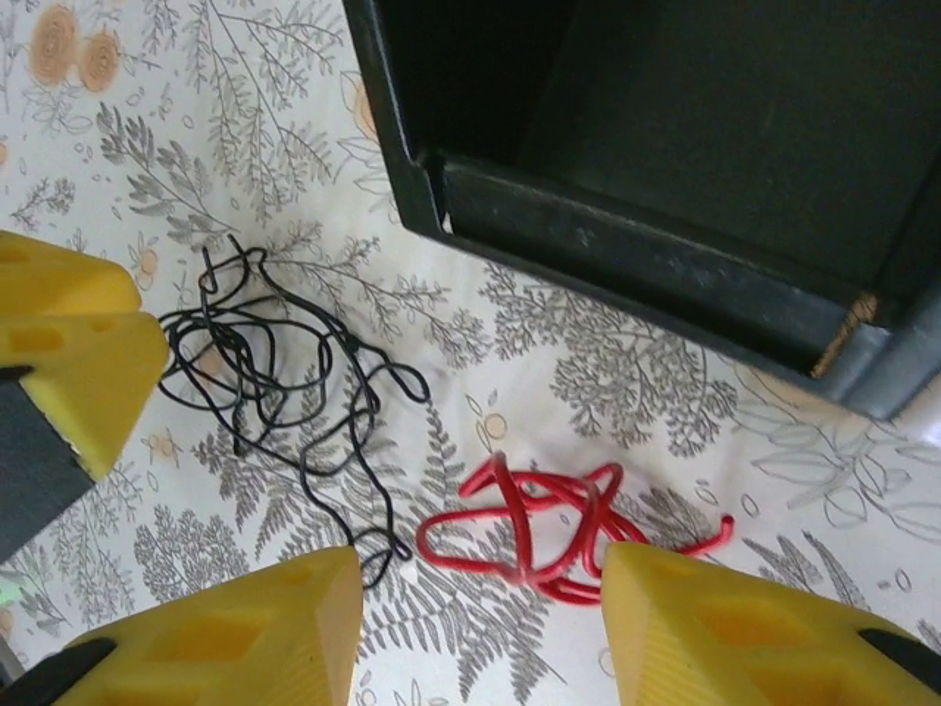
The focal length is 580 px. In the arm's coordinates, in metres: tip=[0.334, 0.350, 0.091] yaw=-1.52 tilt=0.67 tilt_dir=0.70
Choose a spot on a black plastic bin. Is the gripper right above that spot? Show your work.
Black plastic bin: pixel (716, 168)
Where the gripper would land: (583, 504)
Gap right in the image ≈ 0.036 m
Gap up in the image ≈ 0.086 m
Image right, in the arm's axes = (cos(yaw), sin(yaw)) = (cos(-1.52), sin(-1.52)) = (0.051, -0.999)
Image up, in the arm's axes = (-sin(yaw), cos(yaw)) = (0.999, 0.051)
Move = gap right × image right + gap up × image up = 0.036 × (0.051, -0.999) + 0.086 × (0.999, 0.051) = (0.088, -0.032) m
Goal = tip + move = (0.334, 0.350) + (0.088, -0.032) = (0.422, 0.318) m
Length of the move = √(0.088² + (-0.032)²) = 0.094 m
Lined up (within 0.02 m)? 0.094 ≥ 0.02, so no
